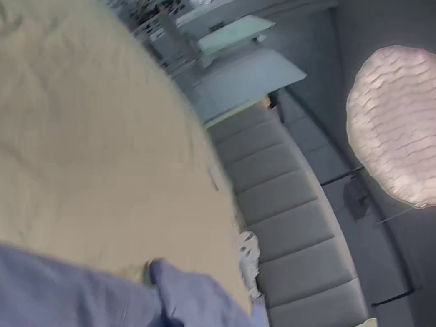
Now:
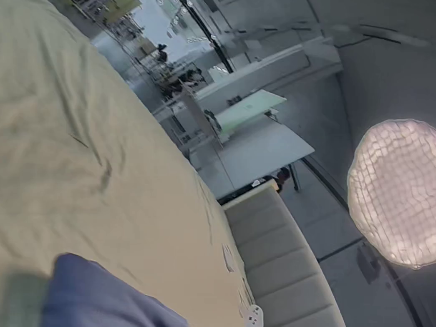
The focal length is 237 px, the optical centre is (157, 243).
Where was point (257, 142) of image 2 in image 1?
[242, 67]
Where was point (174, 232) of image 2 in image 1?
[132, 122]
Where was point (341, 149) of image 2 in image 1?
[332, 85]
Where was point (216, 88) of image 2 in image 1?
[197, 15]
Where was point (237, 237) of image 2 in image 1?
[223, 156]
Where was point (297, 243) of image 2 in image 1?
[294, 163]
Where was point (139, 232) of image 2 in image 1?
[57, 102]
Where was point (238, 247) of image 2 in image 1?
[225, 167]
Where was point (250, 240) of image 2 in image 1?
[238, 159]
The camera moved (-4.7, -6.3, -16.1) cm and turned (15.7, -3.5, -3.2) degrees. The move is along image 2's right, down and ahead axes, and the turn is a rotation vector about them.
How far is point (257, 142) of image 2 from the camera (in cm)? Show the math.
Same point in image 1: (242, 67)
Lens distortion: too large to triangulate
Depth by eye ~ 331.9 cm
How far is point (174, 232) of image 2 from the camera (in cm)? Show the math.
Same point in image 1: (132, 122)
Lens distortion: too large to triangulate
Depth by eye ~ 52.3 cm
